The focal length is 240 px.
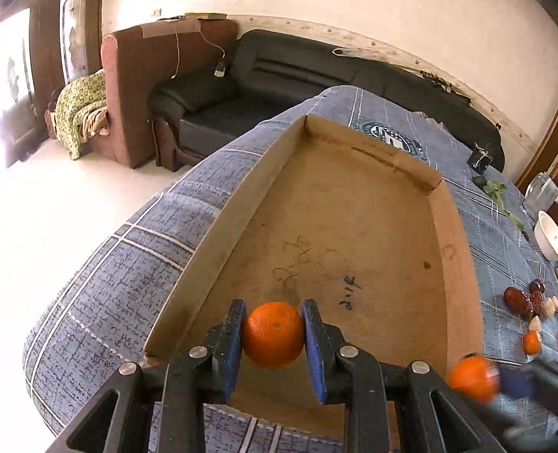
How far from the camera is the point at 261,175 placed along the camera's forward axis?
0.630ft

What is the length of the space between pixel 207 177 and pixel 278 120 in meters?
0.170

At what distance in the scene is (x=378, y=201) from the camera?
24.2 centimetres

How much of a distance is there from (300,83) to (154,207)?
53.36 inches

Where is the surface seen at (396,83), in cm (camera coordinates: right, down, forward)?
(65.4, -80.7, 103.5)

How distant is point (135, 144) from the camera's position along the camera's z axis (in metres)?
1.208

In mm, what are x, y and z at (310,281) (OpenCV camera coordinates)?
(22, 38, 162)

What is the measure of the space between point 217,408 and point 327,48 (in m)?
1.547

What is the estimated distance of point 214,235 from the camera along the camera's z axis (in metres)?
0.137

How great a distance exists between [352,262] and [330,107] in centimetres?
35.0

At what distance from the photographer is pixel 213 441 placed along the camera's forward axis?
0.082 m

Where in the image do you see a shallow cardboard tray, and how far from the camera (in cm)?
[353, 223], 20.9 cm

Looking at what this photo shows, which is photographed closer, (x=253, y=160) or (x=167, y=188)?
(x=167, y=188)

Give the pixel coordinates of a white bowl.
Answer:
(551, 235)

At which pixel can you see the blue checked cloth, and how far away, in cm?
(120, 285), 12.7 cm

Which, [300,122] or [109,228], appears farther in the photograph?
[109,228]

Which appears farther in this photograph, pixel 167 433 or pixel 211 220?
pixel 211 220

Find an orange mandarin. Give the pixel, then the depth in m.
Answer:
(273,333), 0.096 m

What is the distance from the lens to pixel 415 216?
0.242 meters

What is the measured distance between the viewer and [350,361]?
0.070 m

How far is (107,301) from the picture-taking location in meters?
0.118
